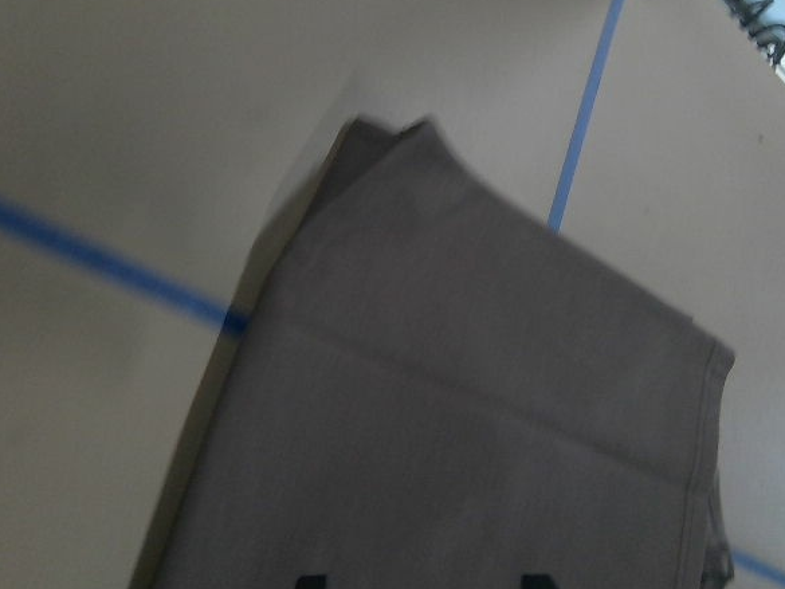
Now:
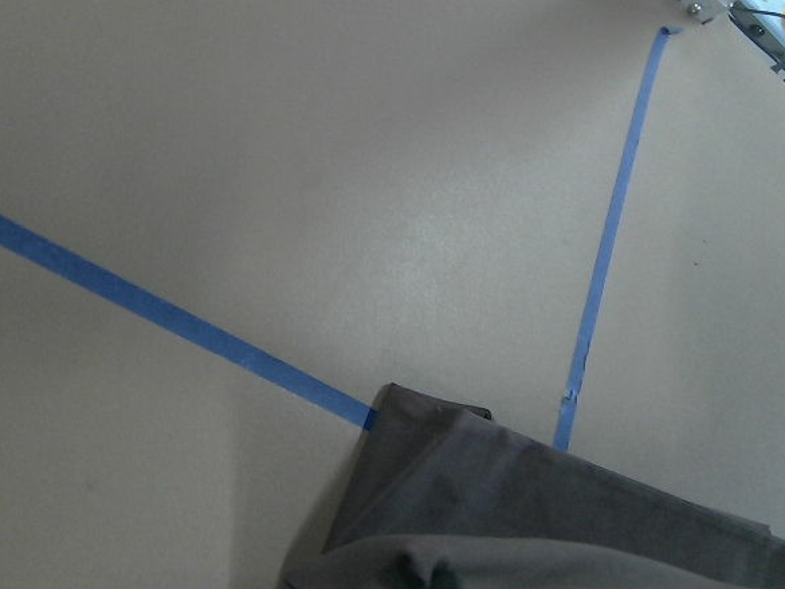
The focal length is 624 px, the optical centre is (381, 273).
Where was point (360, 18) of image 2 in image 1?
out of view
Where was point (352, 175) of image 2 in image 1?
[304, 114]
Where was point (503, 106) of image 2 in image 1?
[466, 43]
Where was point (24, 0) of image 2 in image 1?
out of view
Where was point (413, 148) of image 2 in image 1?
[371, 86]
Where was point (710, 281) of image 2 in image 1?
[657, 232]
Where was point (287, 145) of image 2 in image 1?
[232, 78]
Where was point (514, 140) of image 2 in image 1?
[475, 81]
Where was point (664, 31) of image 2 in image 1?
out of view
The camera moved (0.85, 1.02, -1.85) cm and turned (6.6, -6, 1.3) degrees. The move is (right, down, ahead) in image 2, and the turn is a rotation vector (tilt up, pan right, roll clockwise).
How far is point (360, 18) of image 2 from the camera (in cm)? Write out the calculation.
Same point in image 1: out of view, so can't triangulate
Depth ≈ 33.2 cm
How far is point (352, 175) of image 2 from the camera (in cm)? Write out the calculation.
Same point in image 1: (304, 114)
Lens distortion: small
With the camera's turn undone = (304, 114) rotated by (-6.6, 6, -1.3) degrees = (368, 191)
Disparity in x = 368 − 352 = 16 px
Pixels from centre = 368 − 381 = -13 px
Depth = (focal length × move right − pixels from centre × move ahead) ÷ disparity = (624 × 0.85 − (-13) × (-1.85)) ÷ 16 = (530.4 − 24.05) ÷ 16 = 506.35 ÷ 16 = 31.6 cm
